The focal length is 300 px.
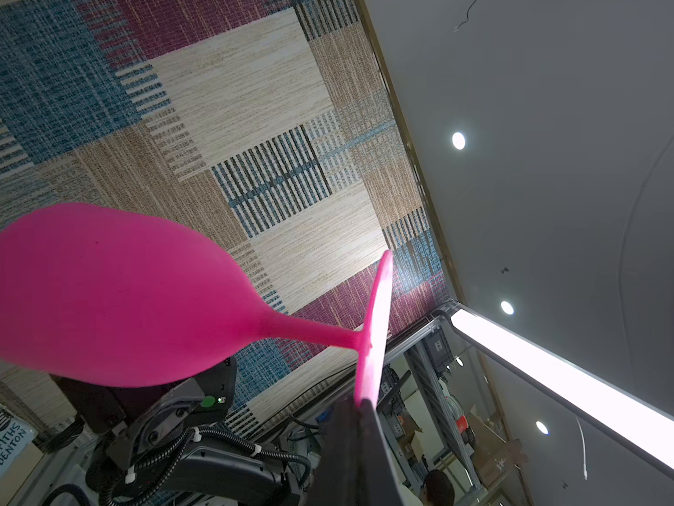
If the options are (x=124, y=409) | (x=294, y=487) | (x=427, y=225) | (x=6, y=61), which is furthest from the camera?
(x=427, y=225)

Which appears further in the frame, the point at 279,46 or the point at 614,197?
the point at 614,197

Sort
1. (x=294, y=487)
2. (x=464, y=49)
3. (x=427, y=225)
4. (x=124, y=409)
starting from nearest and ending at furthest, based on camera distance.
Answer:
(x=294, y=487) → (x=124, y=409) → (x=427, y=225) → (x=464, y=49)

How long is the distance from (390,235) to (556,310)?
198.2 centimetres

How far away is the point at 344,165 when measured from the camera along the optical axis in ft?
2.300

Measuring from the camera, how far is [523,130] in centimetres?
158.7

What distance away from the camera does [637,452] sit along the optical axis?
1.360 feet

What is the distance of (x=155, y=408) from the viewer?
24.8cm

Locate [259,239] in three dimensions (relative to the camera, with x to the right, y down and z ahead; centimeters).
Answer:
(-17.5, -2.9, 68.1)

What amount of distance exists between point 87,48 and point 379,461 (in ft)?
2.475

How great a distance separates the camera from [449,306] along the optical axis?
34.08 inches

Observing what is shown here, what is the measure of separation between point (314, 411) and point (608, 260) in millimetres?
1743

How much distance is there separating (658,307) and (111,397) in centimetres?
217.7

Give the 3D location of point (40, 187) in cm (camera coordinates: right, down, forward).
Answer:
(-53.1, -11.0, 56.0)

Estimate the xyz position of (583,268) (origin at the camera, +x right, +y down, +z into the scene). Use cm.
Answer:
(147.9, 8.7, 168.9)

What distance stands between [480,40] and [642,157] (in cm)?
95.1

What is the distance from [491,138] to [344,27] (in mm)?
1537

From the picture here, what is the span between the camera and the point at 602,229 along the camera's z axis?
146.8 centimetres

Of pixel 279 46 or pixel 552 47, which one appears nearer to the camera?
pixel 279 46

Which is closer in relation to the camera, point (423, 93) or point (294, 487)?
point (294, 487)

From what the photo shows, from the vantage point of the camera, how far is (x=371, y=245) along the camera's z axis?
2.515 feet

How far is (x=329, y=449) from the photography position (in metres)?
0.075

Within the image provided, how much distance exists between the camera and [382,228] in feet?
2.510
